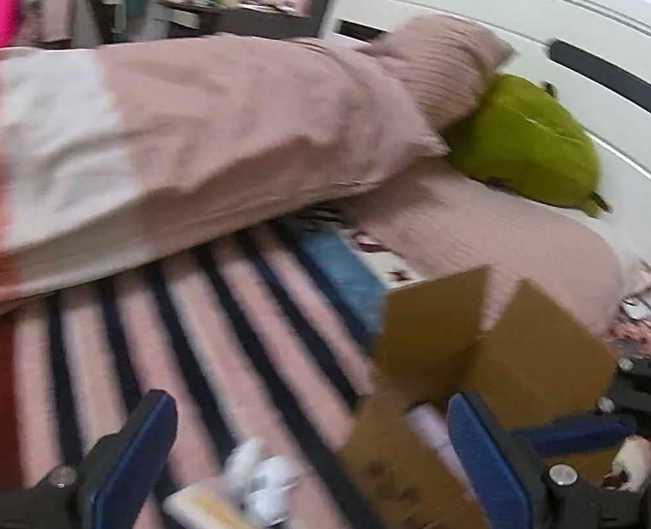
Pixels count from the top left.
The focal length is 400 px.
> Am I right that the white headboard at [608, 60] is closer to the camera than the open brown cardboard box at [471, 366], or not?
No.
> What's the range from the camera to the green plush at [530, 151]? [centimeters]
Around 62.5 cm.
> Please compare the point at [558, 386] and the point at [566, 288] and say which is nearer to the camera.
The point at [558, 386].
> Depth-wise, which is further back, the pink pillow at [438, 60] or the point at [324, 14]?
The point at [324, 14].
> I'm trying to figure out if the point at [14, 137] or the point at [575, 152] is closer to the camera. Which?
The point at [14, 137].
